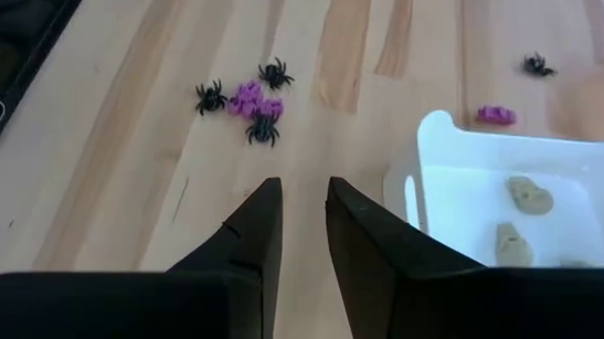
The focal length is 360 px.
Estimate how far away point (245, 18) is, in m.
0.348
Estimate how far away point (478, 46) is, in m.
0.361
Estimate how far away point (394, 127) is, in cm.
31.2
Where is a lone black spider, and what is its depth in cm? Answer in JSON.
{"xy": [537, 66], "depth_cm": 35.2}
